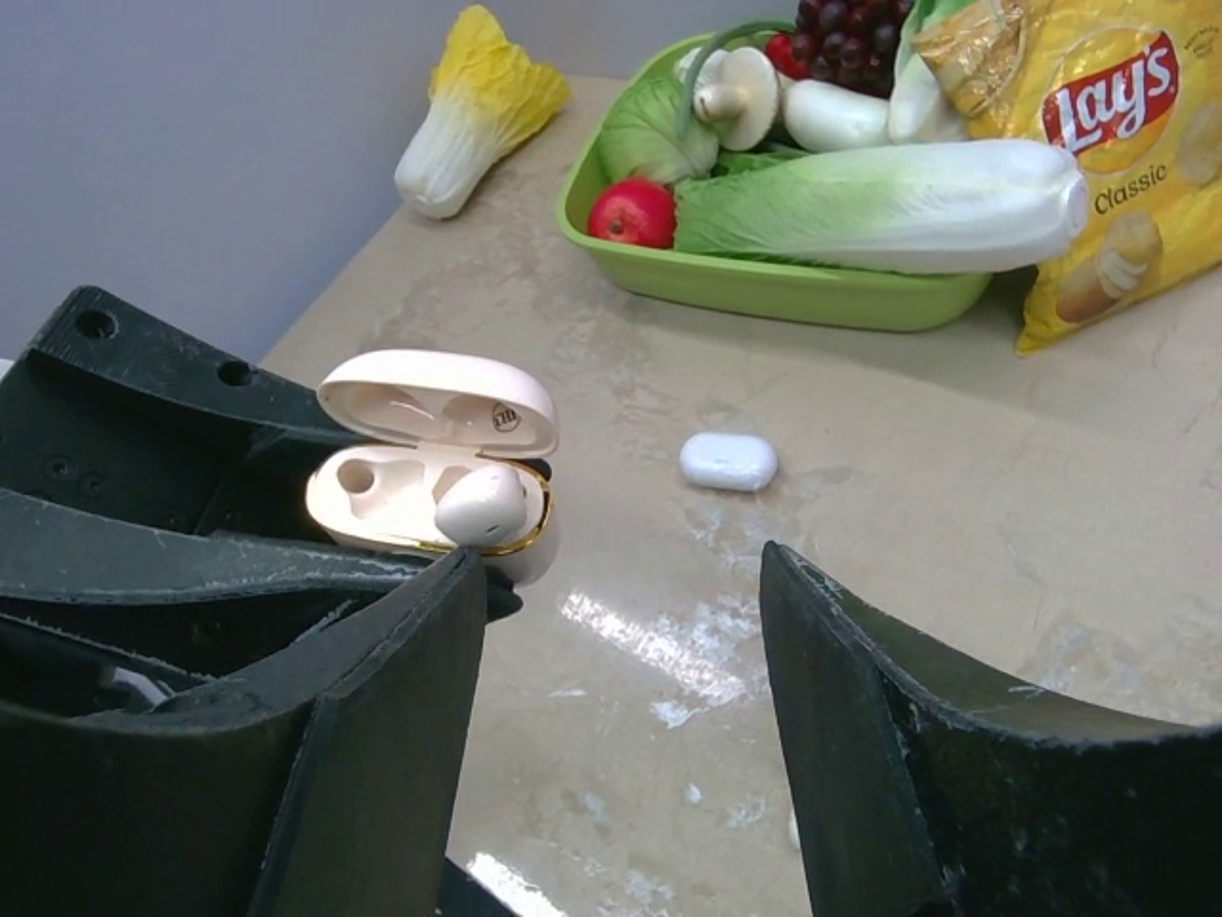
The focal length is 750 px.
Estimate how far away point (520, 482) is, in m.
0.151
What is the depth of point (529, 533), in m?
0.153
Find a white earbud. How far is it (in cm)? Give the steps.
Position in the image: (482, 511)
Edge pixels: (438, 505), (526, 505)
Span in the image = 526 − 438 = 88 px
Actual span ≈ 1.7 cm
Distance from the camera = focal length × actual span / span in the image = 750 × 1.7 / 88 = 14.5 cm
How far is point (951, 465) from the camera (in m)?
0.486
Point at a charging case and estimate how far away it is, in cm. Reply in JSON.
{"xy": [443, 415], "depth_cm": 16.1}
